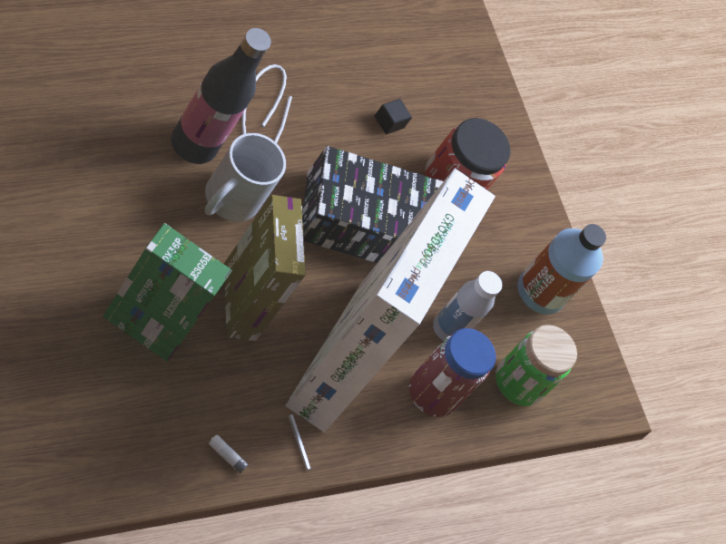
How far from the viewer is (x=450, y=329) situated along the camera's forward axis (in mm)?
2802

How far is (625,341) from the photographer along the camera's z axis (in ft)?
12.85

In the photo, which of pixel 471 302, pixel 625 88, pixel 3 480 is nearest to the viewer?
pixel 3 480

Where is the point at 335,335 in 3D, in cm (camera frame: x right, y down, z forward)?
(-3.2, 7.2, 266.6)

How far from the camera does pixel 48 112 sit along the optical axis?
9.068 ft

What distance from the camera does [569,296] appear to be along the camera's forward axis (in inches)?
112.82

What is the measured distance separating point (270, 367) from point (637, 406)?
48.4cm

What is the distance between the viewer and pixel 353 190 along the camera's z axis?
2.80 m

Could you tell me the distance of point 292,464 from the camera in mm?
2663

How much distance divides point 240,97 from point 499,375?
1.522 feet

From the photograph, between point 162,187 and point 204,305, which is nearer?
point 204,305

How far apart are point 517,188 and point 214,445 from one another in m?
0.59

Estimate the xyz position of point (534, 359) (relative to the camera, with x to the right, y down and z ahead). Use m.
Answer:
(0.203, 0.103, 2.743)

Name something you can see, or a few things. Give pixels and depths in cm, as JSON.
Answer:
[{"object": "box", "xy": [166, 292], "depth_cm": 256.7}, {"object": "mug", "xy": [244, 178], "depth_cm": 271.4}]

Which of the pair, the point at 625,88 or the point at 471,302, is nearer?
the point at 471,302

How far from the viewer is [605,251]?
399.2 cm

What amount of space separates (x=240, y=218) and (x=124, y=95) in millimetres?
208

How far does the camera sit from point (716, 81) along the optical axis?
428.2 centimetres
